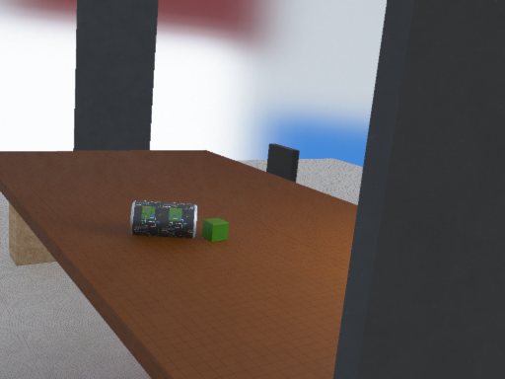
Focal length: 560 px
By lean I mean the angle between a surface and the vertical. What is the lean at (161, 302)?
90°
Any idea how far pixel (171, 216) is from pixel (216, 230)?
9.1 cm
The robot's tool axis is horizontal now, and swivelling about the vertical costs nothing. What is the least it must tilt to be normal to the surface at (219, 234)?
0°
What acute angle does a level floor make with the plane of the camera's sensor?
77°
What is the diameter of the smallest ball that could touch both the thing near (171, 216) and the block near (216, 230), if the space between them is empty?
1.3 cm
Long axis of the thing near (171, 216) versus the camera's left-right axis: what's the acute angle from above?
6°
